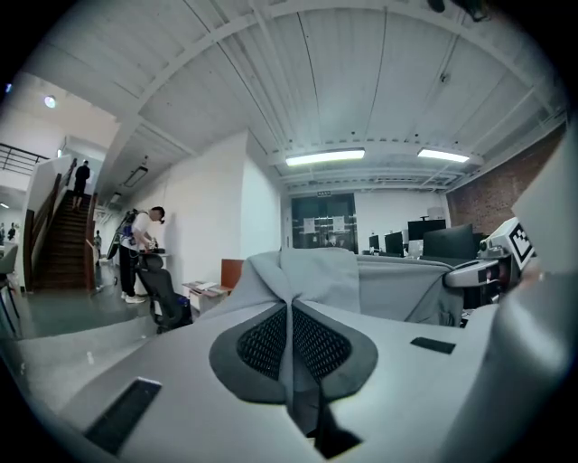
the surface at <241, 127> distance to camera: 174.5 cm
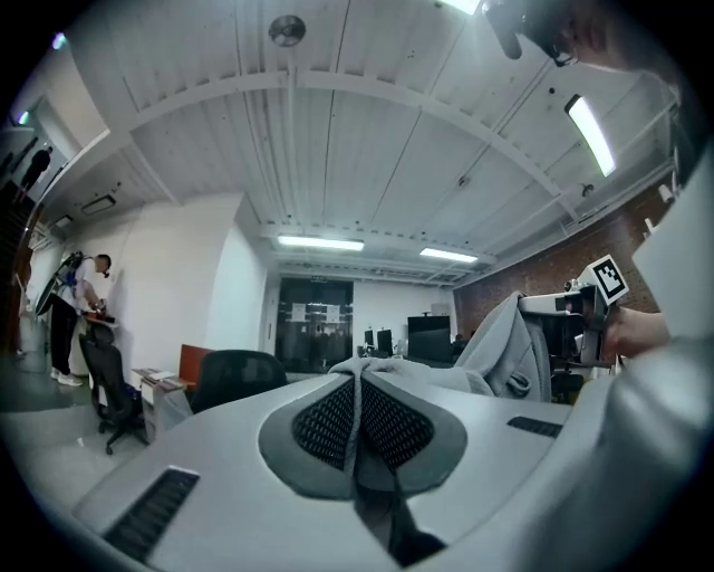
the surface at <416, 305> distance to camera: 464.5 cm
